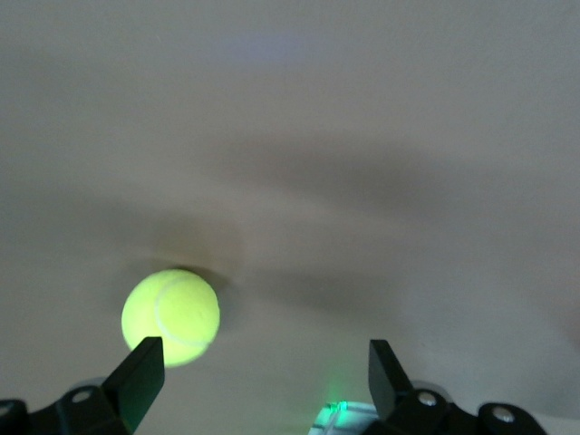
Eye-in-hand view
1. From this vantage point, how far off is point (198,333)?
~9.6 inches
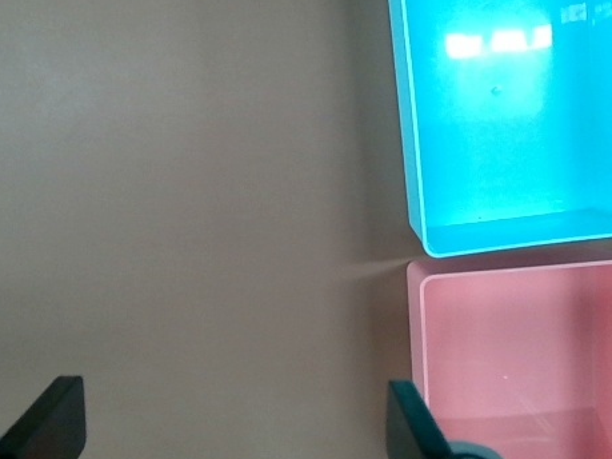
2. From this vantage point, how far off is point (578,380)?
~25.5 inches
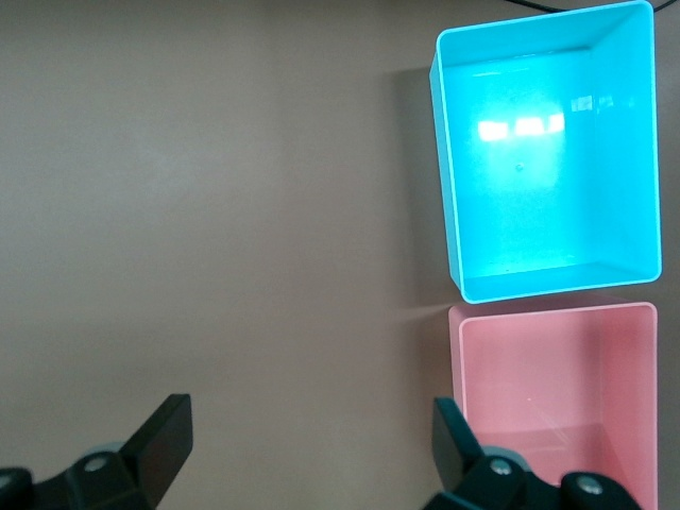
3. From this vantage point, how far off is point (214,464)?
~25.0 inches
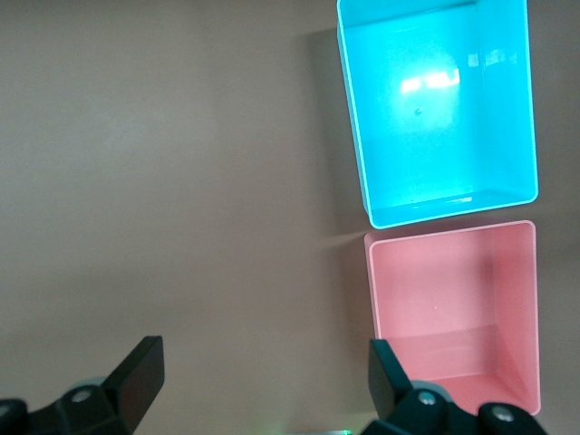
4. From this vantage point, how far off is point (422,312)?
~24.5 inches
